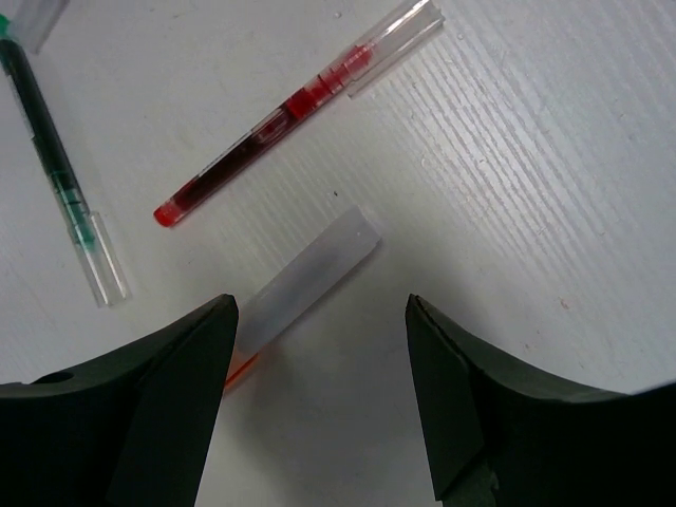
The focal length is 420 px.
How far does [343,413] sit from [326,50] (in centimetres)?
15.2

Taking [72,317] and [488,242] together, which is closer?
[488,242]

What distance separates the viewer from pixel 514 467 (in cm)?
6.3

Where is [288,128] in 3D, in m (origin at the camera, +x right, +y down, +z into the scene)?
(-0.020, -0.053, 0.167)

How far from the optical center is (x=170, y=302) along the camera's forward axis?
0.192 m

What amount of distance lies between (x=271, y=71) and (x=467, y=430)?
0.150 meters

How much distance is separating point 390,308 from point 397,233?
3.1 cm

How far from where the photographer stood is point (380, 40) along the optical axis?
15.8cm

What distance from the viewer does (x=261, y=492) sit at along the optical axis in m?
0.194

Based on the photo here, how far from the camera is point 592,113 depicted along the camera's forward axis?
14.7cm

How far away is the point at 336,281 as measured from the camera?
173mm

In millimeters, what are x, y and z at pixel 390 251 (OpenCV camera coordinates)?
(21, -3, 168)

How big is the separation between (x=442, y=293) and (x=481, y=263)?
0.062 feet

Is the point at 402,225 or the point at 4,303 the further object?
the point at 4,303

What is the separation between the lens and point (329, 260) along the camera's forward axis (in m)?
0.170

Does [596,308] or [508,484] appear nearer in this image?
[508,484]

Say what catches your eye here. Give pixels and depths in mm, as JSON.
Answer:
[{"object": "red pen", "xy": [285, 116], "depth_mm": 163}, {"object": "orange marker", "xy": [301, 285], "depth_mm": 175}]

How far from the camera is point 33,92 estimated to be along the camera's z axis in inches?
7.43
